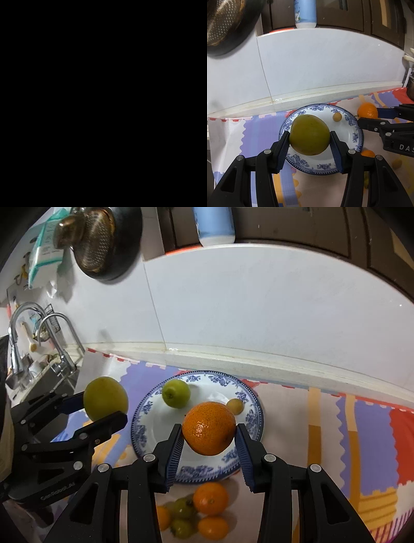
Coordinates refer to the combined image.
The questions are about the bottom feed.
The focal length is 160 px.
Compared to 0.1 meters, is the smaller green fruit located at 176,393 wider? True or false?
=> false
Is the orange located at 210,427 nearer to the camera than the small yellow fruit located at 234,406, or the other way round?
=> orange
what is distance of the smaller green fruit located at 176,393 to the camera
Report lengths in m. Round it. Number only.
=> 0.25
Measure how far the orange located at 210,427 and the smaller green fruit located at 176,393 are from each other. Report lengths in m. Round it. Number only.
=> 0.17
